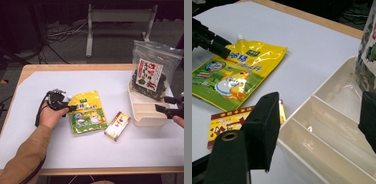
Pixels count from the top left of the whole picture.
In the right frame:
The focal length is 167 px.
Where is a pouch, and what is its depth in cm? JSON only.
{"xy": [231, 72], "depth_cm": 34.3}
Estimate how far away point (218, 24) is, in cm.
51.2
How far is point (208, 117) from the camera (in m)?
0.299
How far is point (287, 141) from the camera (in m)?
0.236
